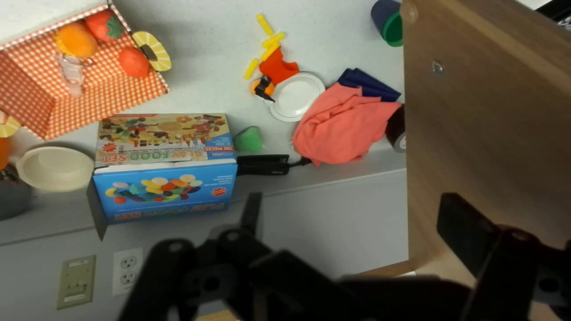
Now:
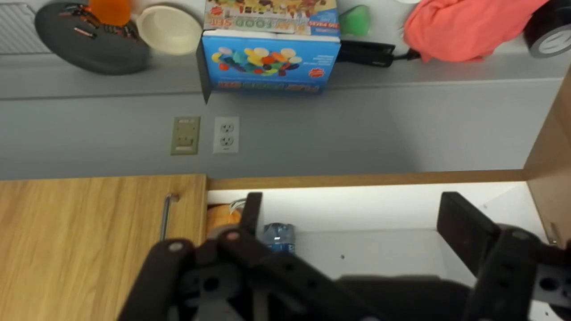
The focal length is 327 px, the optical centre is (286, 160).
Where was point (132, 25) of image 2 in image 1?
[11, 168]
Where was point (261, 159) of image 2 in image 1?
hidden
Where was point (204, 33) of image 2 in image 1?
[96, 171]
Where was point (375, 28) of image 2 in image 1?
[268, 143]
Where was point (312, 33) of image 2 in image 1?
[209, 157]
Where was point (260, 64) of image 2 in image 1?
[160, 192]
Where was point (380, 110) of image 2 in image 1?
[286, 215]
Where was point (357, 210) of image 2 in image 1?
out of view
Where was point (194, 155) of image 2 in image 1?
[88, 303]
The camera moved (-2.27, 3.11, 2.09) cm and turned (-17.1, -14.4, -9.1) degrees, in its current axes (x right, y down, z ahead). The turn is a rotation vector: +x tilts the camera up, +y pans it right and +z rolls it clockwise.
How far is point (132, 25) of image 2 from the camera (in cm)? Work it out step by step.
Same point in image 1: (11, 168)
Lens distortion: small
With the camera's turn undone = (11, 168) rotated by (17.1, 14.4, 9.1) degrees = (128, 41)
Disparity in y = 41 - 25 = 16 px
Pixels from centre = 41 - 160 = -119 px
Depth = (focal length · move down - pixels from centre · move ahead) / disparity = (327 · 3.11 - (-119) · 2.09) / 16 = (1016.97 - (-248.71)) / 16 = 1265.68 / 16 = 79.1 cm
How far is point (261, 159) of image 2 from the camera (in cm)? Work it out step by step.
Same point in image 1: hidden, so can't triangulate
Estimated depth ≈ 83.3 cm
